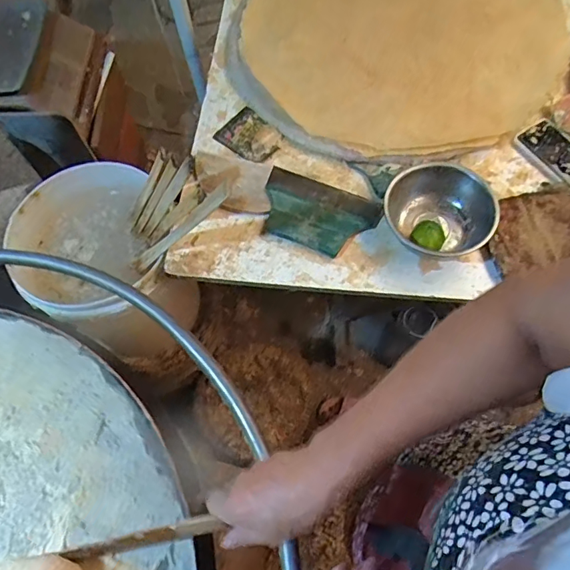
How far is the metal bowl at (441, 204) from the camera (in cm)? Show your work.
Edges: (383, 209), (499, 209)
Actual span ~ 18.4 cm
Span in the image = 499 - 383 = 116 px
Focal length ~ 490 px
Distance = focal length * actual span / span in the image = 490 * 18.4 / 116 = 77.7 cm
